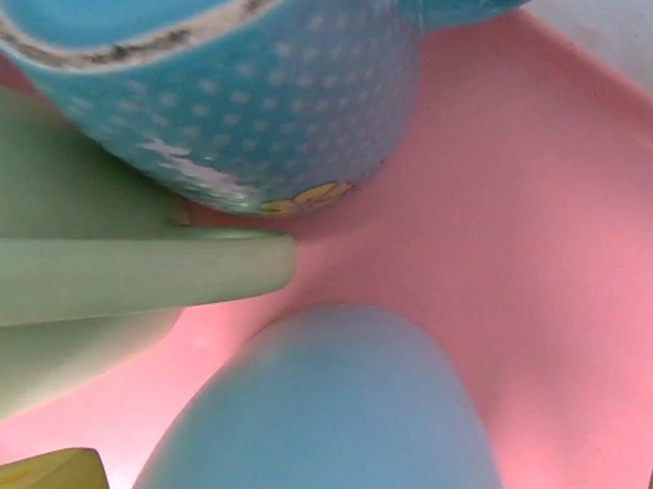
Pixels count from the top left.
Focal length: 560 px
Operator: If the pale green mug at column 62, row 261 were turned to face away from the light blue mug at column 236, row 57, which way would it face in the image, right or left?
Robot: Left
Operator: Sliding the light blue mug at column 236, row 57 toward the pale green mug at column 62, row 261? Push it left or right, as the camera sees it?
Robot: Left
